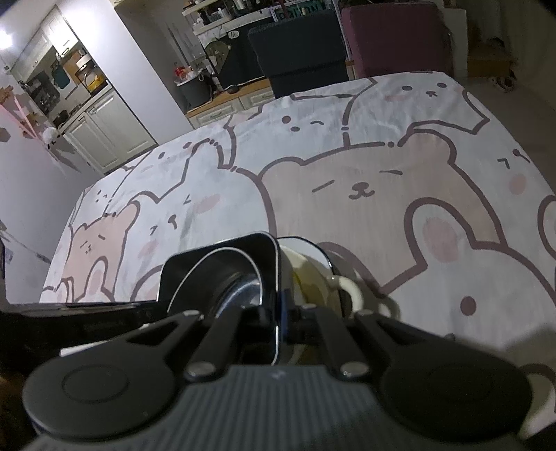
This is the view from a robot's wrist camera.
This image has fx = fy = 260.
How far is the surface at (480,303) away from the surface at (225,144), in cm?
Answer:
52.5 cm
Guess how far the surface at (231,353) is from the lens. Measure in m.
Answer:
0.068 m
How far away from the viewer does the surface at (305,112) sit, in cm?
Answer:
48.7 cm
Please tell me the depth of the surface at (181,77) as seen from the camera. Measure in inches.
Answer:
70.1 in
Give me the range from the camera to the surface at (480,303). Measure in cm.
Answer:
20.6 cm
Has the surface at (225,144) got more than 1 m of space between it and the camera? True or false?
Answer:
false
